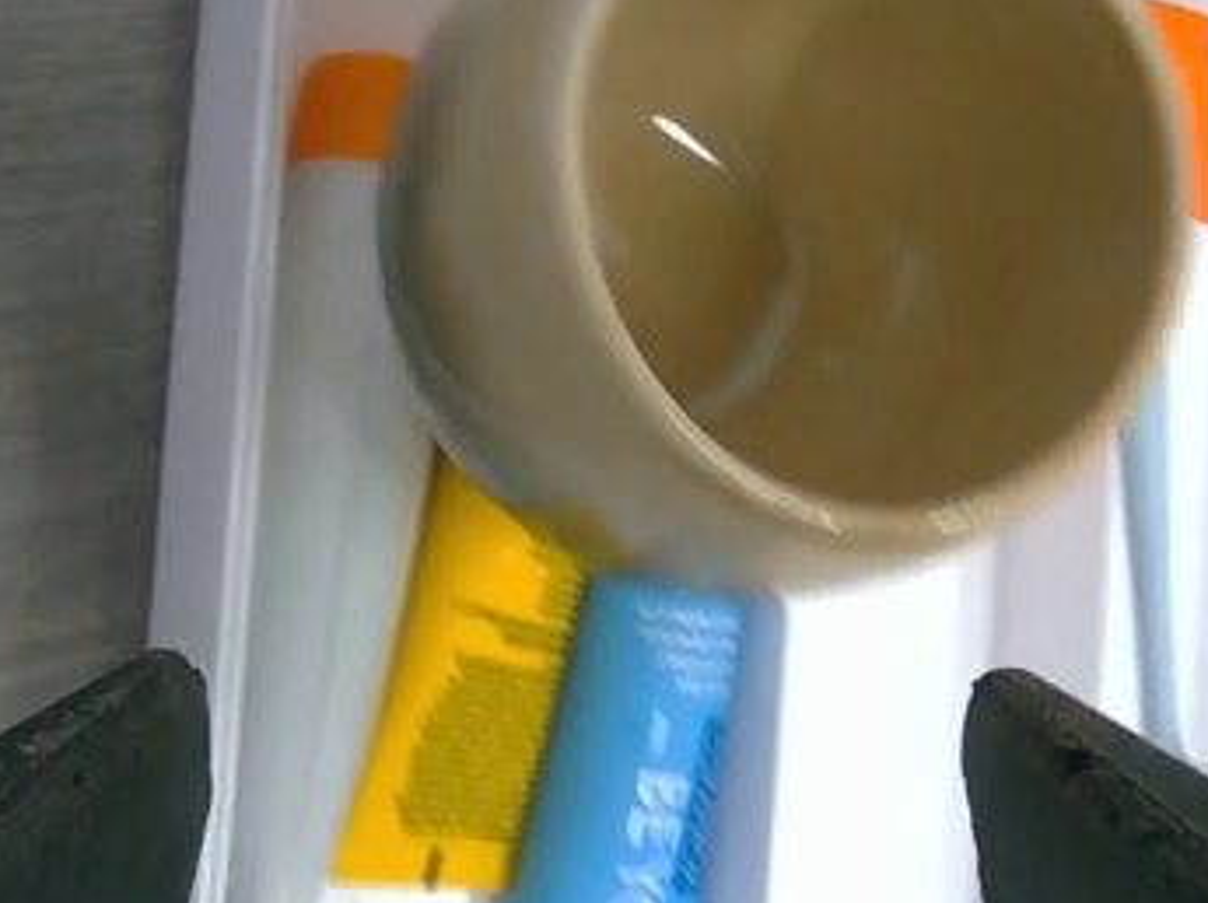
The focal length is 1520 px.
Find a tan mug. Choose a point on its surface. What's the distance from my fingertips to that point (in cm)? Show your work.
Where the fingertips would meet: pixel (579, 688), depth: about 14.9 cm
Tan mug: pixel (786, 236), depth: about 25.1 cm
Ahead = object depth - fingertip depth = 25.1 - 14.9 = 10.2 cm
Right of the fingertips: about 3.2 cm
Down from the fingertips: about -6.3 cm
Distance = sqrt(ahead^2 + right^2 + down^2) = sqrt(10.2^2 + 3.2^2 + (-6.3)^2) = 12.4 cm
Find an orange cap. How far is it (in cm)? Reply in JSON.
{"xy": [351, 85], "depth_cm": 24.0}
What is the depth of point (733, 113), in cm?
24.0
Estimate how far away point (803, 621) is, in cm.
31.2
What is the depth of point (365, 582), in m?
0.23
